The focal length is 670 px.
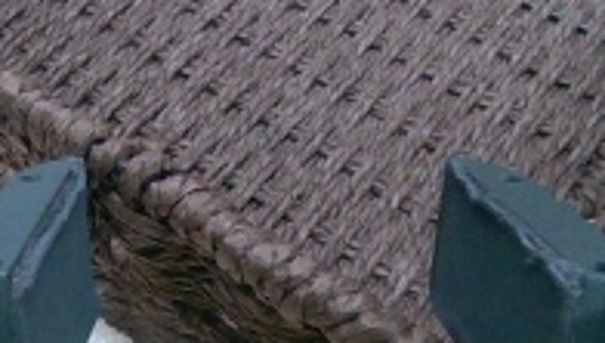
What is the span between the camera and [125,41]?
243mm

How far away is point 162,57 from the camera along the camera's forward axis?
0.793 ft

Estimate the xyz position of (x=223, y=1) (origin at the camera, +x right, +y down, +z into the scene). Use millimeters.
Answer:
(-31, -64, 259)

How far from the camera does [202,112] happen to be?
0.231 metres

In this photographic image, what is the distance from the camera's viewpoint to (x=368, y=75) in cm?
24.6

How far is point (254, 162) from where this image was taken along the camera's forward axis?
22.3 centimetres

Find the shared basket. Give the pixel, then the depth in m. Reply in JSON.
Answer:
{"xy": [371, 47], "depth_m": 0.253}

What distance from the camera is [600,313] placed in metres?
0.075

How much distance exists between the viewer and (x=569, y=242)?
8.1 cm

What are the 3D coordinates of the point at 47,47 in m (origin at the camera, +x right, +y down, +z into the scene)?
(-0.093, -0.045, 0.239)

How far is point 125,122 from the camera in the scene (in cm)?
22.7
